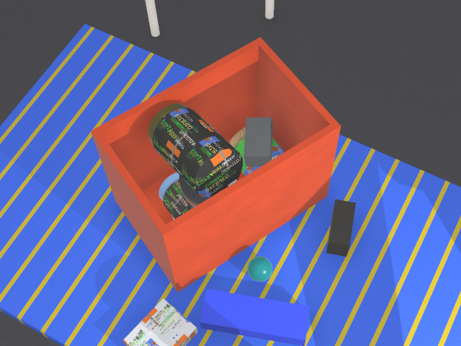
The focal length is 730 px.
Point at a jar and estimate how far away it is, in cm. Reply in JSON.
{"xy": [195, 150], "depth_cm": 101.7}
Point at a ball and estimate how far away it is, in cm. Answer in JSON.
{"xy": [259, 269], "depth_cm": 113.5}
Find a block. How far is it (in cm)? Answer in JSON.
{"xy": [255, 317], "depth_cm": 110.5}
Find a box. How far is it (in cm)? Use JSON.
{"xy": [162, 328], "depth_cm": 110.6}
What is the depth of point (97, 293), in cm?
116.2
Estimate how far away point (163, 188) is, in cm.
117.9
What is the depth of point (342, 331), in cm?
112.2
